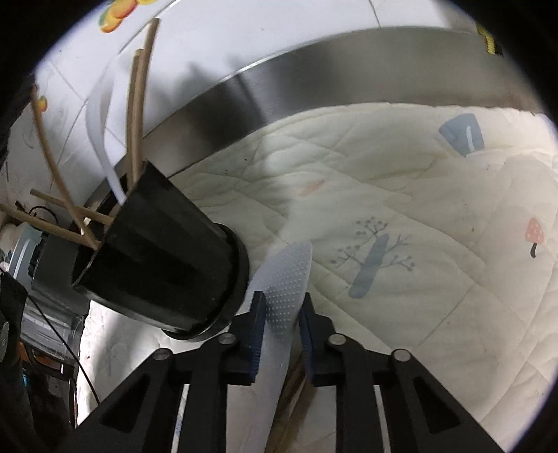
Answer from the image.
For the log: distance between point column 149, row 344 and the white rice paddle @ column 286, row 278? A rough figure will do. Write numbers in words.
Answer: One hundred eighty-one millimetres.
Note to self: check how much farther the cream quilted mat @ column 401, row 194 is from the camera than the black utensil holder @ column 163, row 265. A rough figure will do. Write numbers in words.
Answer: Thirty-five millimetres.
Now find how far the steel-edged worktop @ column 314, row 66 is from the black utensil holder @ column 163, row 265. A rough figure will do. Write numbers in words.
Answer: One hundred seventy-nine millimetres.
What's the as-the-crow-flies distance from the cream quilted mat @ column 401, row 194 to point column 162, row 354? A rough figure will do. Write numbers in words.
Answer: One hundred seventy-five millimetres.
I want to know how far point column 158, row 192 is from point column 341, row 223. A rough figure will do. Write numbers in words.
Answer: One hundred twenty-five millimetres.
